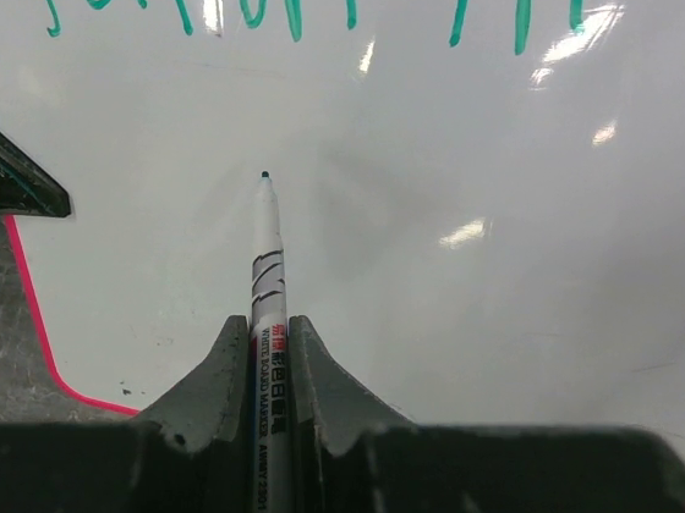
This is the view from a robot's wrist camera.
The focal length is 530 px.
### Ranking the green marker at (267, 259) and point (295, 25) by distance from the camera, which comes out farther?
Point (295, 25)

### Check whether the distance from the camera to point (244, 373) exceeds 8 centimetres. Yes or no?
Yes

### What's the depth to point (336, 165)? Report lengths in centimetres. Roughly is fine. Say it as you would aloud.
Twenty-one centimetres

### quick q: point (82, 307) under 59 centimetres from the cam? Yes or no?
Yes

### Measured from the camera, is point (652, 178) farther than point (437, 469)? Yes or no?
Yes

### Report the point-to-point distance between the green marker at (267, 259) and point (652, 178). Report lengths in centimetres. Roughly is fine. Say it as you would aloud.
Fourteen centimetres

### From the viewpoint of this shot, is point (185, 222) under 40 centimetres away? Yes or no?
Yes

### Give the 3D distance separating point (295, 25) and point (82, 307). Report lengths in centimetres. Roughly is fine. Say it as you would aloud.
Nineteen centimetres

